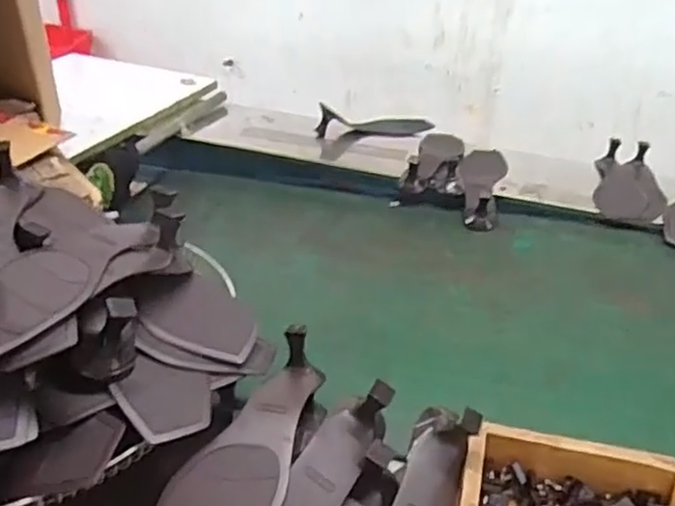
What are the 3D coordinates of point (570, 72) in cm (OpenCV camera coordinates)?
(67.1, -51.9, 185.9)

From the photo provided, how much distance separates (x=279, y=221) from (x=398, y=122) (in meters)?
0.396

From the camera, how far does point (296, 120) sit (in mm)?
1286

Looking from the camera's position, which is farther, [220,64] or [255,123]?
[220,64]

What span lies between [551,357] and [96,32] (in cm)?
206.6

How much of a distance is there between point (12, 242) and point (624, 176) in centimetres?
96.9

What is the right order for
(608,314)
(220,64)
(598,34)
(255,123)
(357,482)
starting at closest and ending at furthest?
(357,482), (608,314), (255,123), (598,34), (220,64)

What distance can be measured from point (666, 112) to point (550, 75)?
0.339 meters

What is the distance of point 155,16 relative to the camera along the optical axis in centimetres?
220.0

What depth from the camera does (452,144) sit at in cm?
123.3

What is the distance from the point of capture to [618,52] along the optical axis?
1.792 metres

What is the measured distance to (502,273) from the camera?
2.955ft

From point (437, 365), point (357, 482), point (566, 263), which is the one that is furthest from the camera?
point (566, 263)

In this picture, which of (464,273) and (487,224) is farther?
(487,224)

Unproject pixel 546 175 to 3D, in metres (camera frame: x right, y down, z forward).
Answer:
(0.365, -0.136, 1.131)

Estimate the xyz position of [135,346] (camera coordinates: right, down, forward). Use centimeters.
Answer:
(-17.1, 7.9, 56.3)

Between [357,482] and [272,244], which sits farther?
[272,244]

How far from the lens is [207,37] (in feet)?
7.114

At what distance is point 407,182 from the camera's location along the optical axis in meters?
1.081

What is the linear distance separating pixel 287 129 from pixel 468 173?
0.363m

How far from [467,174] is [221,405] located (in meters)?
0.672

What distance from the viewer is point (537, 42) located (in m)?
1.832

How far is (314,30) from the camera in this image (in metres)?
2.010
